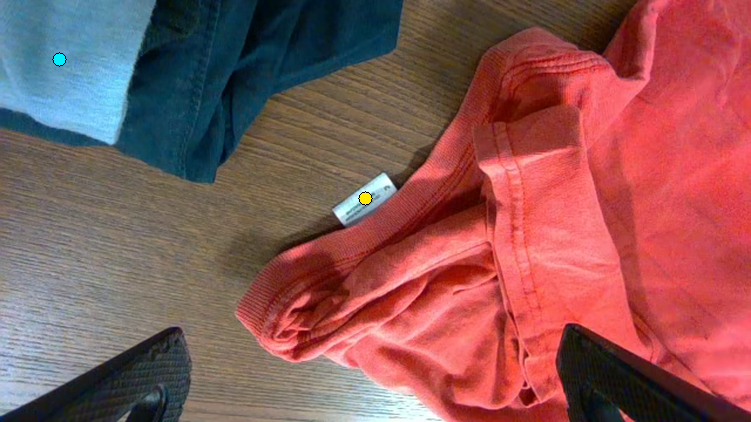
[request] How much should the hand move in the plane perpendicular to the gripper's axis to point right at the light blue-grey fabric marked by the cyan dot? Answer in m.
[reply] Left by 0.082 meters, up by 0.065 meters
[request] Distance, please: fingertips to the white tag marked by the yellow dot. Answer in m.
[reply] 0.110 meters
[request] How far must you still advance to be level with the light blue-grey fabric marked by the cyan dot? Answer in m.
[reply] 0.035 meters
